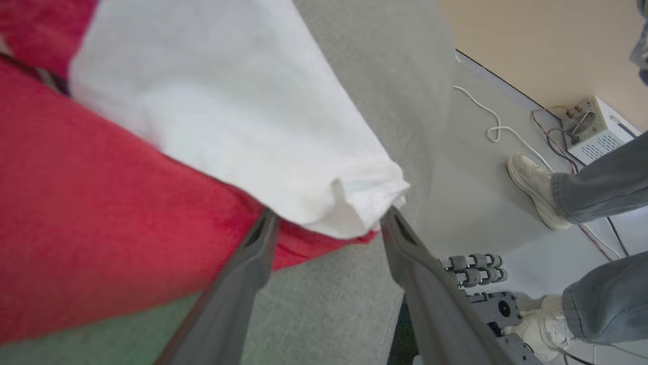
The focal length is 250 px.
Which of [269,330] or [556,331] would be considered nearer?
[269,330]

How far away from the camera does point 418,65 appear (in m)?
0.236

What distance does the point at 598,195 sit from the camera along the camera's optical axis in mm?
542

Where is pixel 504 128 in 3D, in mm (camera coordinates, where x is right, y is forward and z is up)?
(620, 830, 163)

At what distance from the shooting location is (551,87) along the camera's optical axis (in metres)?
0.930

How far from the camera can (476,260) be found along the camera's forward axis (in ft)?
1.083

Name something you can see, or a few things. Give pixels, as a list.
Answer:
- shirt [100, 203]

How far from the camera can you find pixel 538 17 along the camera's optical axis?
786 mm

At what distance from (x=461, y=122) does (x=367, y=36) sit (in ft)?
2.290

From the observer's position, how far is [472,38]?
90.4 centimetres

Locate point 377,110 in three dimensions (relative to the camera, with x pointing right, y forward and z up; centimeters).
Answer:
(3.9, 17.5, 4.6)

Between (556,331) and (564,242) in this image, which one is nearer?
(556,331)

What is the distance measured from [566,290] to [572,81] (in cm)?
85.3

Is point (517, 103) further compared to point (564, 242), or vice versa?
point (517, 103)

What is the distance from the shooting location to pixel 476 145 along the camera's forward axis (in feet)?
2.456

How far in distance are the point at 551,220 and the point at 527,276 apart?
20.4cm

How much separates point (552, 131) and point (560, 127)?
0.083 metres

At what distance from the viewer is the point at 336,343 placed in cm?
11.4
